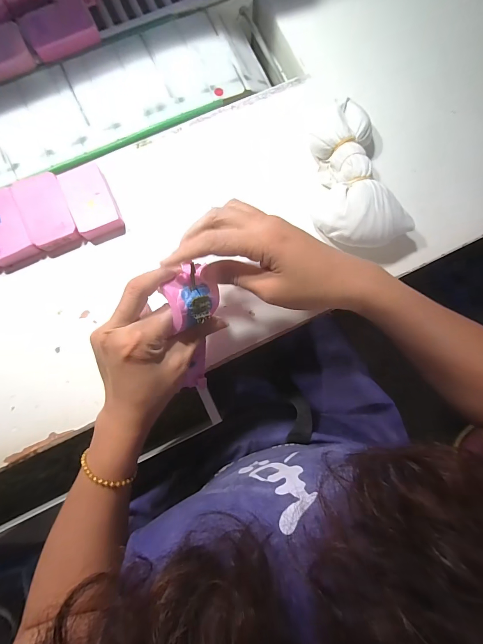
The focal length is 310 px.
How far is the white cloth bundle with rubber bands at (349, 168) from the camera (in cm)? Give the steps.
Opposite edges: (317, 110), (376, 248)
True size ≈ 15.7 cm
Size in pixels = √((376 − 317)² + (248 − 110)²) = 150 px
Distance from the camera = focal length × true size / size in pixels = 310 × 15.7 / 150 = 32.4 cm
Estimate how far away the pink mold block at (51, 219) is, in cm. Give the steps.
Opposite edges: (28, 177), (60, 253)
True size ≈ 8.5 cm
Size in pixels = √((60 − 28)² + (253 − 177)²) = 82 px
Distance from the camera = focal length × true size / size in pixels = 310 × 8.5 / 82 = 32.1 cm
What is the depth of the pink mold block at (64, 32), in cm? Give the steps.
Opposite edges: (28, 44), (91, 14)
True size ≈ 7.7 cm
Size in pixels = √((91 − 28)² + (44 − 14)²) = 70 px
Distance from the camera = focal length × true size / size in pixels = 310 × 7.7 / 70 = 34.1 cm
